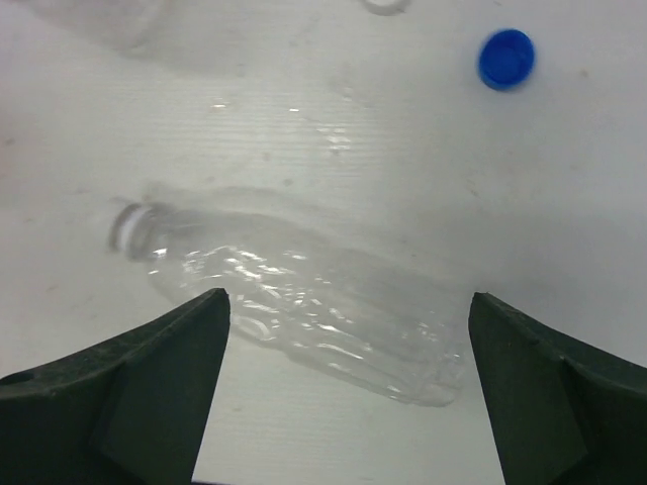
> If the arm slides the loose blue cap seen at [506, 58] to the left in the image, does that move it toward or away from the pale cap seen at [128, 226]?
Toward.
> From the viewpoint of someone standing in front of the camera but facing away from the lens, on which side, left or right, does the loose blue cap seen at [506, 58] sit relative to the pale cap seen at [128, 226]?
Right.
